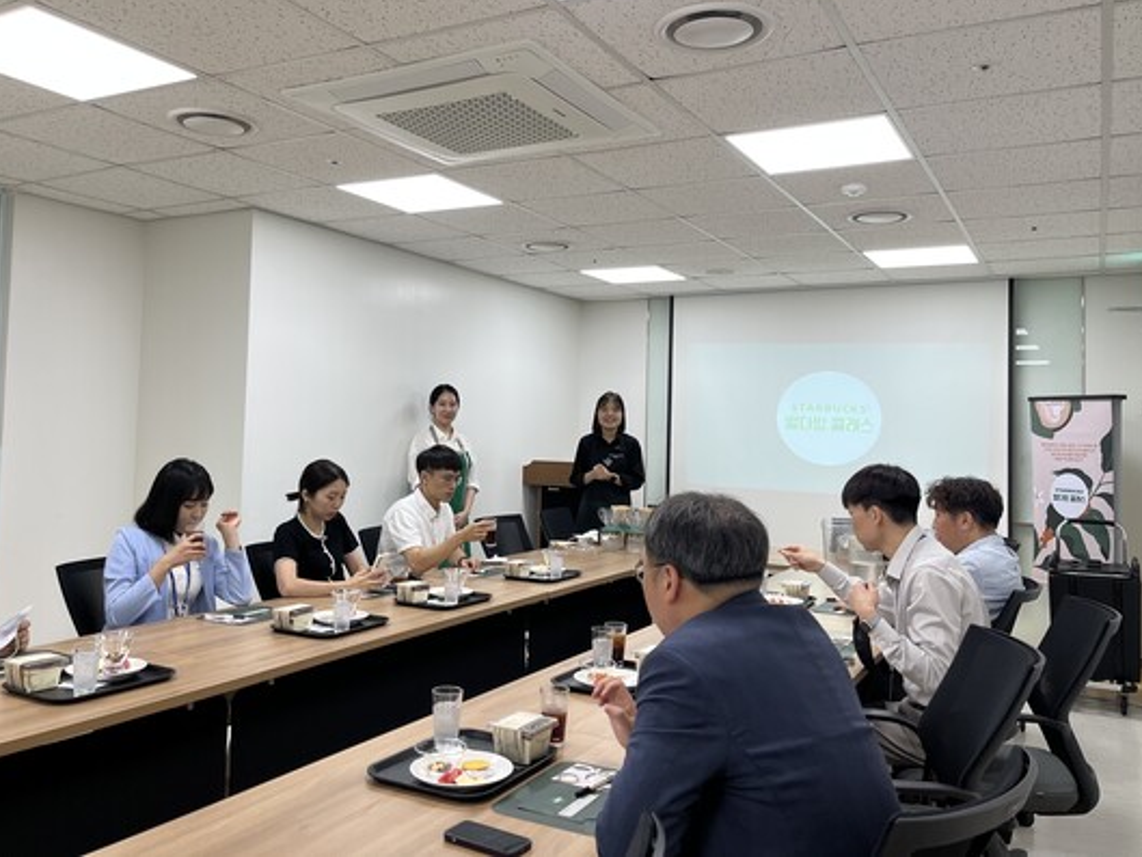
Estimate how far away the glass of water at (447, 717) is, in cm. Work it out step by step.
Edges: (447, 684), (447, 749)
Real size ~ 14.0 cm
Apparent size = 749 - 684 = 65 px
Focal length ~ 970 px
Depth = focal length * real size / apparent size = 970 * 14.0 / 65 = 208.9 cm
